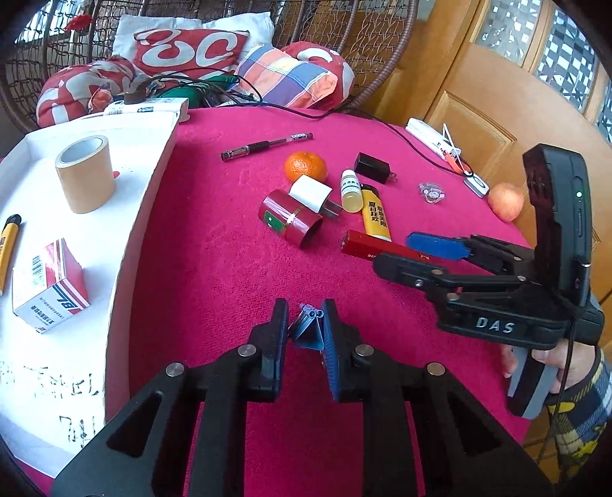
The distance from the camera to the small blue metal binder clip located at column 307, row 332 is 11.7cm.
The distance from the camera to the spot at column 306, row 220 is 16.0cm.
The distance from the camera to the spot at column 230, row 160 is 22.3cm.
